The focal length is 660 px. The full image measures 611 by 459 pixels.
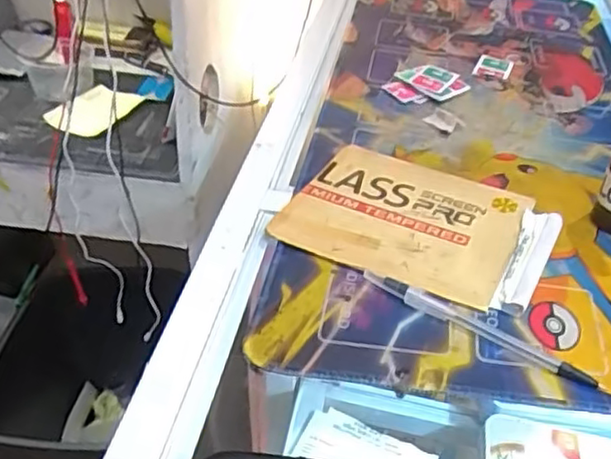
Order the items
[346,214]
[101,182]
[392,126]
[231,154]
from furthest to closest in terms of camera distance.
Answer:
[231,154]
[101,182]
[392,126]
[346,214]

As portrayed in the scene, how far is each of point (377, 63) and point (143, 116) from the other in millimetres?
639

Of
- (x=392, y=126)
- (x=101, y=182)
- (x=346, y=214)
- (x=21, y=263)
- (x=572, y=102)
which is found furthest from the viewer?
(x=21, y=263)

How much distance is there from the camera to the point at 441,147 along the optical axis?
1.795 ft

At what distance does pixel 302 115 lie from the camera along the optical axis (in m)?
0.582

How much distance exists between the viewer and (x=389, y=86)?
2.055 ft

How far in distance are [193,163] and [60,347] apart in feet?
1.972

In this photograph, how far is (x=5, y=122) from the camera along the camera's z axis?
1126mm

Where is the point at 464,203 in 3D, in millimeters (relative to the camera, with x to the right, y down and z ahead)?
(116, -19, 477)

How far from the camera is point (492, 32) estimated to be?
75.9 centimetres

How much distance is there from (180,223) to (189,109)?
0.570 feet

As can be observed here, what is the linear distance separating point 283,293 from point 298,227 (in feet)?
0.200

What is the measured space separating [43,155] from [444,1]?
0.622 meters

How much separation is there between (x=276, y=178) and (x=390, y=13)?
361 mm

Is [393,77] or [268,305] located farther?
[393,77]

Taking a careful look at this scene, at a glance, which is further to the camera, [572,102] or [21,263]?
[21,263]

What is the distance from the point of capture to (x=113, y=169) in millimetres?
1022

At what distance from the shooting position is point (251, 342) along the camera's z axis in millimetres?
374

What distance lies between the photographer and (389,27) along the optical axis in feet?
2.525

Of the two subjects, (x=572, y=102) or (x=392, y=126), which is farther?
(x=572, y=102)

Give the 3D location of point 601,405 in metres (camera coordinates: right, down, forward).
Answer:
(0.162, 0.096, 0.339)

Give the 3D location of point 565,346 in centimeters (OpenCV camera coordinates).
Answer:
(15.5, 6.9, 37.4)

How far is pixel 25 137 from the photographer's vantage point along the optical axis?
110.6 centimetres
